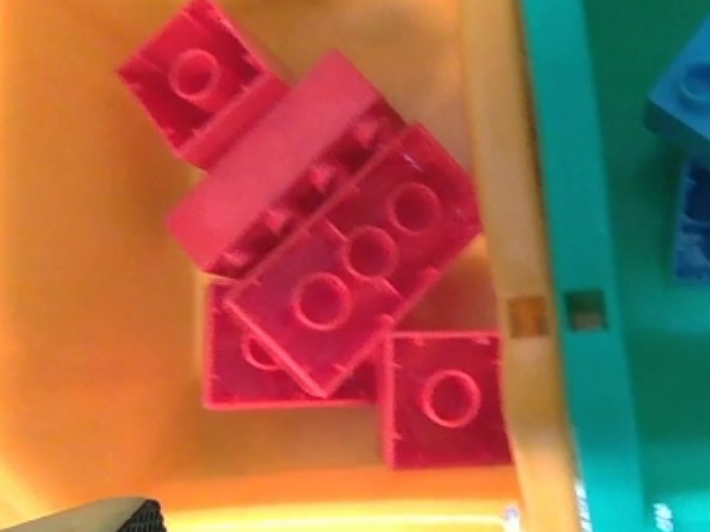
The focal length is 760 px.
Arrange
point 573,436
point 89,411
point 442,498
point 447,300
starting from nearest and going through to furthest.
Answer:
point 573,436
point 442,498
point 89,411
point 447,300

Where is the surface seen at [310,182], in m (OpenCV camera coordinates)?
(-0.011, -0.021, 0.192)

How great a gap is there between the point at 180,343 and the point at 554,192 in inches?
5.15

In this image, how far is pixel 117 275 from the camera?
197 mm

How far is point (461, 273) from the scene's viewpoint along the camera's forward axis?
8.05 inches

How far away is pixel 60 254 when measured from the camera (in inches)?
7.10

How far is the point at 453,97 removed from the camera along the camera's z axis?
0.700 ft

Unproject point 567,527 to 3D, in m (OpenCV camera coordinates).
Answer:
(0.041, 0.051, 0.145)

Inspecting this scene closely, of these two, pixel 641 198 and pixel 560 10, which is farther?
pixel 641 198

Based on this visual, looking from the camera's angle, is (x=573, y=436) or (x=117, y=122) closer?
(x=573, y=436)

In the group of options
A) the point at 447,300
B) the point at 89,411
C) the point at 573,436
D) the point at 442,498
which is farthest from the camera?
the point at 447,300

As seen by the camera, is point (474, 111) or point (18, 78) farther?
point (18, 78)

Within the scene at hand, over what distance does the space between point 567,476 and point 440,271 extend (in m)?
0.063

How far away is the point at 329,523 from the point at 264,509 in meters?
0.016

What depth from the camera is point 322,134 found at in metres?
0.188

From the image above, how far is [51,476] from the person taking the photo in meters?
0.170

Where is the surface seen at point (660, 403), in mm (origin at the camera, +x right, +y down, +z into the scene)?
(77, 35, 184)

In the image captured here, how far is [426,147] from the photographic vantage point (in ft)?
0.603

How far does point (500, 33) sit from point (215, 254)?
95mm

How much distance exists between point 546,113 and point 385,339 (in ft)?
0.237

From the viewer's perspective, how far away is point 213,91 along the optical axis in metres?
0.190

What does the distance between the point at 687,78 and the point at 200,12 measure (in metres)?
0.120

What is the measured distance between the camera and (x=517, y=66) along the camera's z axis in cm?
13.1
